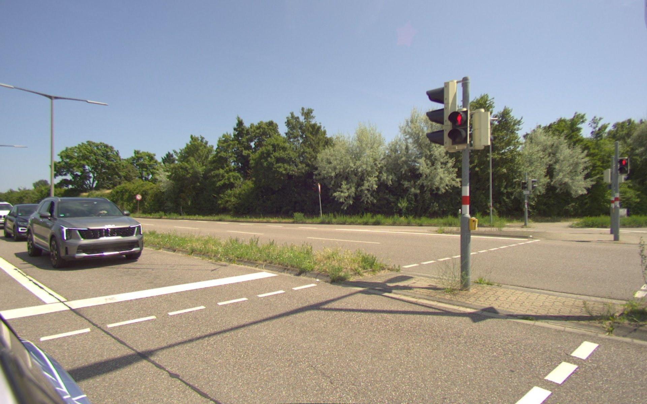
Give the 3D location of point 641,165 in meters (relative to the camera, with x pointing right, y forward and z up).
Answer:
(30.52, 31.75, 3.27)

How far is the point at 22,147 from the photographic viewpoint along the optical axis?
145 feet

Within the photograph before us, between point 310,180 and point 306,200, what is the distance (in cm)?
173

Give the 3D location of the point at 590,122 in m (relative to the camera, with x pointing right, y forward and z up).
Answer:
(23.85, 29.50, 6.66)

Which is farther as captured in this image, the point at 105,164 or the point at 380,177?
the point at 105,164

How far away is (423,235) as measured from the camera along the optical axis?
48.0 feet

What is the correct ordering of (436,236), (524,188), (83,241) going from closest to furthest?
(83,241), (436,236), (524,188)

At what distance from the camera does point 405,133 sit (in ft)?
90.7

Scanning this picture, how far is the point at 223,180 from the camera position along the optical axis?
1362 inches

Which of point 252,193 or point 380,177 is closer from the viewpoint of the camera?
point 380,177

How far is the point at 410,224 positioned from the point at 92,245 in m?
18.8

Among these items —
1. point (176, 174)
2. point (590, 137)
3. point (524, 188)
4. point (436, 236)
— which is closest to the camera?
point (436, 236)

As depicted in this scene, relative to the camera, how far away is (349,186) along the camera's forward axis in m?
27.2

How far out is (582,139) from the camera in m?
27.6

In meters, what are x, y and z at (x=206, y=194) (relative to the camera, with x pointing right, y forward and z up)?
(-11.81, 35.52, 0.62)

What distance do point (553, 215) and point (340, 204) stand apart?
1715 cm

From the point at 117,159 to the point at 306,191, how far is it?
54.6 meters

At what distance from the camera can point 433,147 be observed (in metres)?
26.1

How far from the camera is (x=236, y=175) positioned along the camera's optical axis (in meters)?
34.9

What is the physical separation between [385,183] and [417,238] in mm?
14086

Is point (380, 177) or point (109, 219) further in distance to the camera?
point (380, 177)

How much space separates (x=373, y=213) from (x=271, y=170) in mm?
9545

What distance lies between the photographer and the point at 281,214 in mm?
31645
